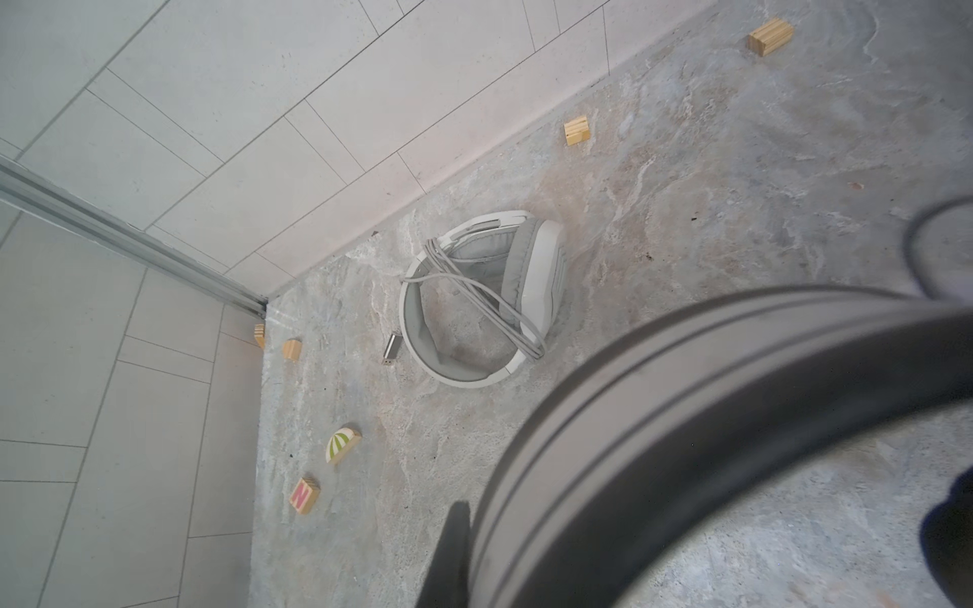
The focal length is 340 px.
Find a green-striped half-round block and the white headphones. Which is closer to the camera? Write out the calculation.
Green-striped half-round block: at (346, 438), depth ≈ 43.4 cm
White headphones: at (464, 260), depth ≈ 37.7 cm
Compare the depths: 37.7 < 43.4
Closer: white headphones
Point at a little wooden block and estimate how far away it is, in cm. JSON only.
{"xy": [775, 32], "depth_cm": 38.9}
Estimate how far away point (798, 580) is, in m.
0.237
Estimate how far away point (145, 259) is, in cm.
53.1
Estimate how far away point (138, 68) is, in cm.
38.4
